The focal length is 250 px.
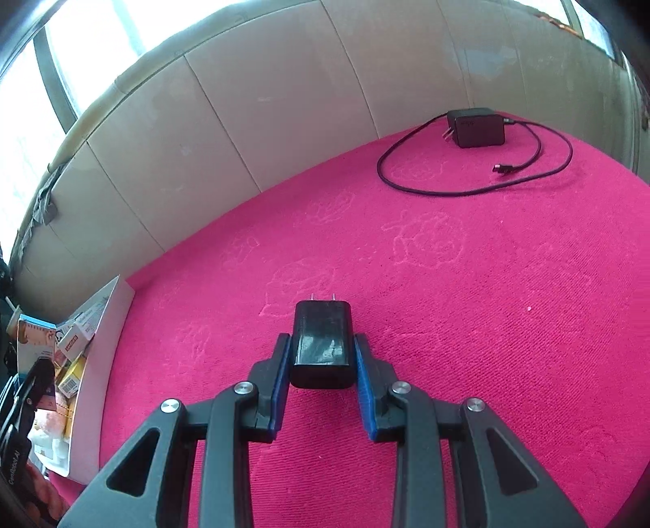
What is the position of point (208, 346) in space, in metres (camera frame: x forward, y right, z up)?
(0.183, -0.092, -0.058)

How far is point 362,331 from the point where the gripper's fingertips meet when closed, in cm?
2.7

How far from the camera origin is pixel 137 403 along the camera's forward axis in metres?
0.166

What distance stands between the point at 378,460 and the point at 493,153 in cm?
30.3

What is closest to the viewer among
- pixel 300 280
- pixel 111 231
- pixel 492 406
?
pixel 492 406

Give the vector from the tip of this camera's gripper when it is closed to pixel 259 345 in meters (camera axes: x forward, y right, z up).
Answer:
(0.036, -0.044, -0.012)

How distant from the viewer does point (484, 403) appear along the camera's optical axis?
0.207ft

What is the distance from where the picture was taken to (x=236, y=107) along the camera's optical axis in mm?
266

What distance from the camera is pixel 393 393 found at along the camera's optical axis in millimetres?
75

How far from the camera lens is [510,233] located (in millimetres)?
141

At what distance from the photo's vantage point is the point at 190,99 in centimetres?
23.9

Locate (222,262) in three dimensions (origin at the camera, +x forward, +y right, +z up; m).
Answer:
(0.262, -0.111, 0.014)

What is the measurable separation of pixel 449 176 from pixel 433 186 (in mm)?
26

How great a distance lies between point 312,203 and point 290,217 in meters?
0.029

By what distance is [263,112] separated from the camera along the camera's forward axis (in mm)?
279

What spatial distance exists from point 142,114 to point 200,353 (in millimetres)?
329

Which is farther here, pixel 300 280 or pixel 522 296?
pixel 300 280

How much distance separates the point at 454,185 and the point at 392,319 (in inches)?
5.82

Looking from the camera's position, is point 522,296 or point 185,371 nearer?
point 522,296

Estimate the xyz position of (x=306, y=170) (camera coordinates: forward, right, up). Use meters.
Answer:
(0.344, -0.022, 0.153)

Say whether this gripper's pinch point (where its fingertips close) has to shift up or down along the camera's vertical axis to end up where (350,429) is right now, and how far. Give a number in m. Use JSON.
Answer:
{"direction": "down", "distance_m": 0.040}

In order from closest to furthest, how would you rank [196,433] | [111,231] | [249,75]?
[196,433], [249,75], [111,231]

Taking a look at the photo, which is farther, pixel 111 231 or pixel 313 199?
pixel 111 231

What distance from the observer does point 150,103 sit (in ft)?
0.725

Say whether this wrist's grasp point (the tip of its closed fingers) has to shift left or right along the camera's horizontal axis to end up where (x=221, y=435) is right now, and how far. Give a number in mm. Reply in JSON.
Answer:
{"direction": "left", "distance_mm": 29}

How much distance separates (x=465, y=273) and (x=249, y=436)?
144 millimetres

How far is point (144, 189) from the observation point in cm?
29.6
